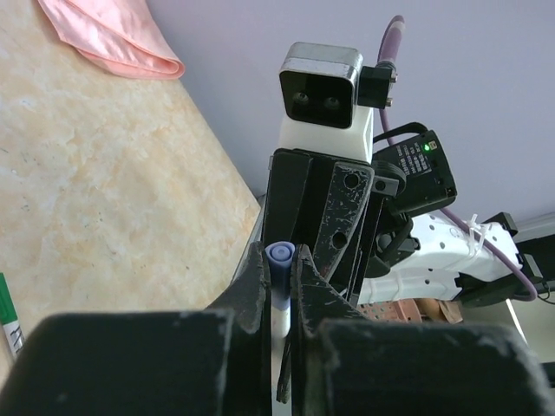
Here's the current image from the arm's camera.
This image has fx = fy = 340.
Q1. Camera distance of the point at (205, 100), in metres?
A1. 0.702

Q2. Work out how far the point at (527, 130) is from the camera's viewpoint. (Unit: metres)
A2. 0.617

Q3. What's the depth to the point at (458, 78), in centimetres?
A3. 59.2

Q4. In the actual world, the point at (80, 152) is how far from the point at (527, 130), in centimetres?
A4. 72.7

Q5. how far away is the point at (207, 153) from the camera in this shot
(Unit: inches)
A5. 24.7

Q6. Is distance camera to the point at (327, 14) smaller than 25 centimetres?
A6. Nope

